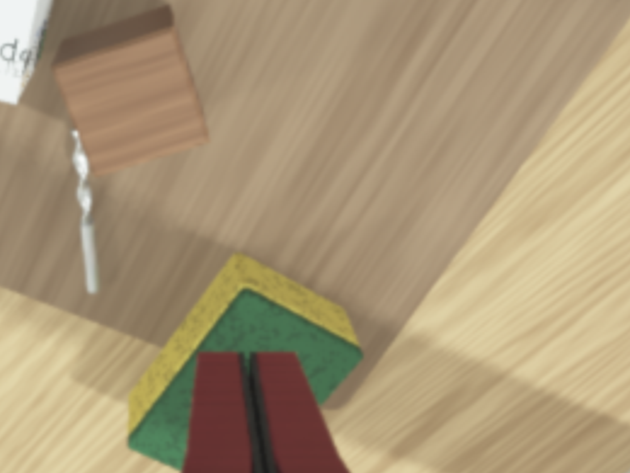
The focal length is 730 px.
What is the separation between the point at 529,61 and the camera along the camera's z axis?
1.030 ft

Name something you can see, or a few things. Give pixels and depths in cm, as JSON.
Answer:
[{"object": "block", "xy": [129, 90], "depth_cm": 24.1}, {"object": "sponge", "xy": [238, 323], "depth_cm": 30.3}]

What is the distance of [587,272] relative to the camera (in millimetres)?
373

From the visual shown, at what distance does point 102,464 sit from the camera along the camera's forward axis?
373 millimetres

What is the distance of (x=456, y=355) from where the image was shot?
1.253 ft

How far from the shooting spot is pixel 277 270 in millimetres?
337

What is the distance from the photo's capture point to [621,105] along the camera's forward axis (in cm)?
33.4

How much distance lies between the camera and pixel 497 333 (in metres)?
0.380

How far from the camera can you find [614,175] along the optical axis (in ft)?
1.148
